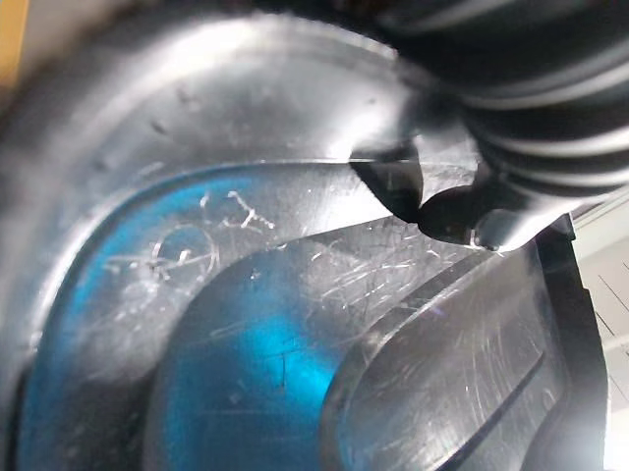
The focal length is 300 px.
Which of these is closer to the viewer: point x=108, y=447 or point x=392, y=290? point x=108, y=447
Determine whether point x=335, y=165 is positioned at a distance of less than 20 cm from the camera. Yes.
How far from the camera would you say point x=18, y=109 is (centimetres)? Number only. 4.4
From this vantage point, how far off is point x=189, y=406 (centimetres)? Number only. 6.4
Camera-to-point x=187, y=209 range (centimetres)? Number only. 6.3
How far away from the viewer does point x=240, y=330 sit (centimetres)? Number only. 7.0
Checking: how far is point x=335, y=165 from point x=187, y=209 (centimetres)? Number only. 4.2
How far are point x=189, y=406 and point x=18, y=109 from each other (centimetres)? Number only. 6.2
